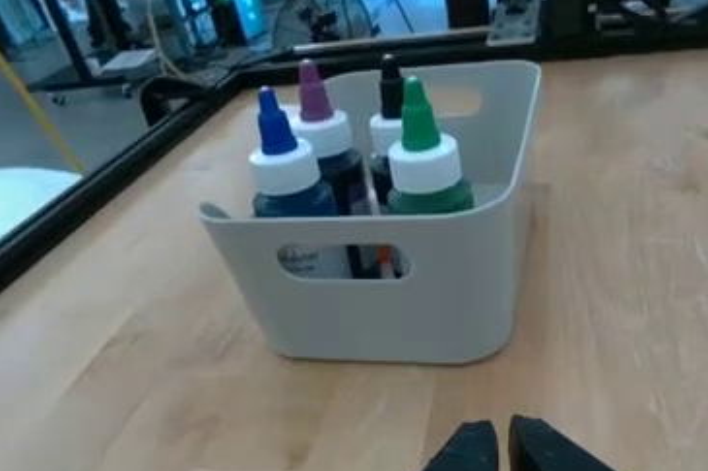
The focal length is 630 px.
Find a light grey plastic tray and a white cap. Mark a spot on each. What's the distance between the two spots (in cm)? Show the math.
Light grey plastic tray: pixel (429, 316), depth ≈ 26.7 cm
White cap: pixel (288, 173), depth ≈ 25.1 cm
Difference in the image plane ≈ 8.0 cm
Depth difference = 26.7 − 25.1 = 1.6 cm
Straight-line distance = √(difference in the image plane² + depth difference²) = √(8.0² + 1.6²) = 8.2 cm
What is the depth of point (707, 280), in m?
0.315
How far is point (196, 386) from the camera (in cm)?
30.3
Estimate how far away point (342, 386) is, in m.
0.289
